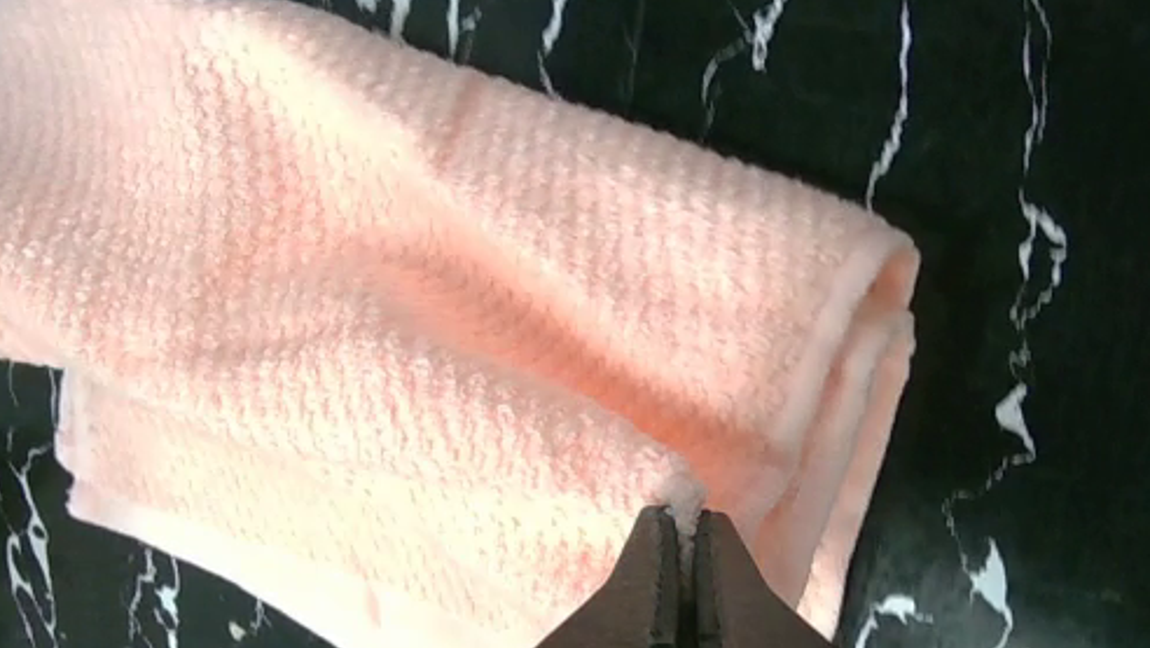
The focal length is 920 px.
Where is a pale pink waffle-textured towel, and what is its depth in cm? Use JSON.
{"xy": [391, 316], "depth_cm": 17.4}
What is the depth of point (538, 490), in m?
0.16
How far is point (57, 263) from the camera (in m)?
0.20
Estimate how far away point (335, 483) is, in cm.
19.0
